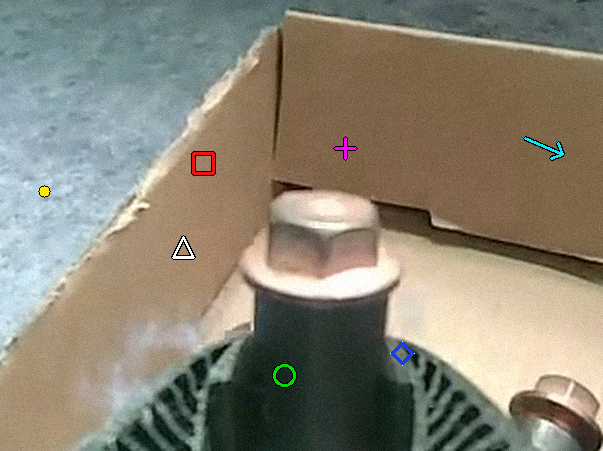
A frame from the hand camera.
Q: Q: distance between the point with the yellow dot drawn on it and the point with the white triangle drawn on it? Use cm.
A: ~8.6 cm
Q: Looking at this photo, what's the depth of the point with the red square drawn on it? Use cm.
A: ~20.8 cm
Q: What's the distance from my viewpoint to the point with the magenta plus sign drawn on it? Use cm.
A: ~23.3 cm
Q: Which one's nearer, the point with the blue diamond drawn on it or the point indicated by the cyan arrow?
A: The point with the blue diamond drawn on it
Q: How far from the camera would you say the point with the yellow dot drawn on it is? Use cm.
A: ~27.1 cm
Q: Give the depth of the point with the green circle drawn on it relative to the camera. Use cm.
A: ~10.8 cm
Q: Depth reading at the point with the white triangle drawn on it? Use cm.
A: ~20.5 cm
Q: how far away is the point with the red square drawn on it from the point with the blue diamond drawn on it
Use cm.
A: ~10.3 cm
